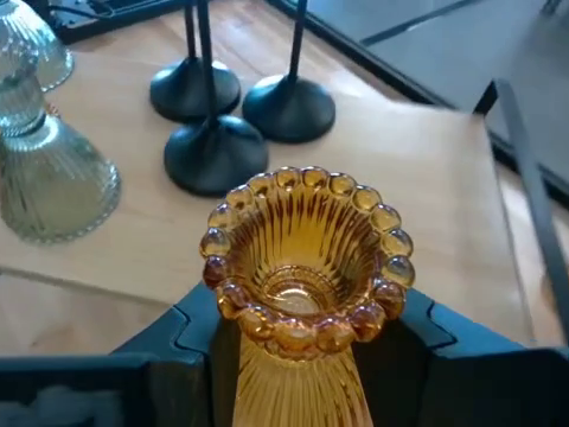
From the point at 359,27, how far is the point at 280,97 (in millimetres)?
2314

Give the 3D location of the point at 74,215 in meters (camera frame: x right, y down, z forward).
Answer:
(-0.118, 0.001, 0.208)

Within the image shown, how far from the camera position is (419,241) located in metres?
0.23

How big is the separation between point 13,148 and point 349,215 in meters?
0.18

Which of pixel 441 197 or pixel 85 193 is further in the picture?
pixel 441 197

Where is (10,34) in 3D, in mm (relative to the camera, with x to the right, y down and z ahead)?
(-196, -127, 260)

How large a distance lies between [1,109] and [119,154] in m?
0.09

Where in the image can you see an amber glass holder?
[299, 267]

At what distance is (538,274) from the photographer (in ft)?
1.31

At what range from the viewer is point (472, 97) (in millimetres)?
1983

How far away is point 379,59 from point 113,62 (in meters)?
0.41

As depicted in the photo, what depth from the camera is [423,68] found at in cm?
210.3

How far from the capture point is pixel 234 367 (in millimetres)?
85

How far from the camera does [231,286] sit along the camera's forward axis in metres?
0.07

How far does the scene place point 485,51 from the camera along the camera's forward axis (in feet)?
7.39

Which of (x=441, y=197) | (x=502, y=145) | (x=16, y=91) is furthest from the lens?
(x=502, y=145)

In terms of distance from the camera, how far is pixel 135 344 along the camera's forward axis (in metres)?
0.06

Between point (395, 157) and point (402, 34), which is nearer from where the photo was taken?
point (395, 157)
